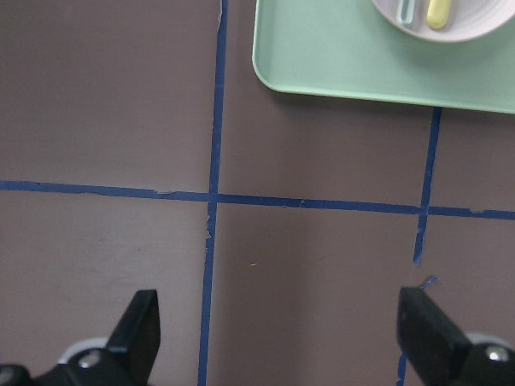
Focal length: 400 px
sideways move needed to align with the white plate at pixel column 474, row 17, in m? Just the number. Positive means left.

-0.217

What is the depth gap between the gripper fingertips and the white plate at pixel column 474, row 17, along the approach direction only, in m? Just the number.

0.303

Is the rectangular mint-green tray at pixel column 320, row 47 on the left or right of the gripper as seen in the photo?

right

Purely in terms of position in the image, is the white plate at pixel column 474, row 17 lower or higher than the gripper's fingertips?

higher

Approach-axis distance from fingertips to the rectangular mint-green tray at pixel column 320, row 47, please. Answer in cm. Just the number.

29.5

